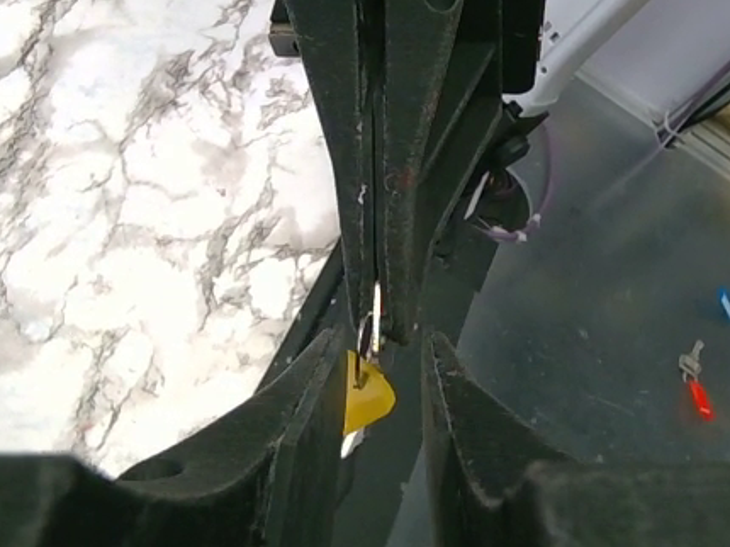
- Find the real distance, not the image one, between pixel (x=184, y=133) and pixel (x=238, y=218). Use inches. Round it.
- 4 inches.
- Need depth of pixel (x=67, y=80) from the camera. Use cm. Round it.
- 58 centimetres.
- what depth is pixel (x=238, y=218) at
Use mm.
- 584 millimetres.
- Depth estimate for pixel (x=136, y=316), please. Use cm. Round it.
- 52 centimetres.
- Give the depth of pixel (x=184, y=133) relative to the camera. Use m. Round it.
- 0.60 metres.
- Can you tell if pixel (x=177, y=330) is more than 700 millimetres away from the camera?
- No.
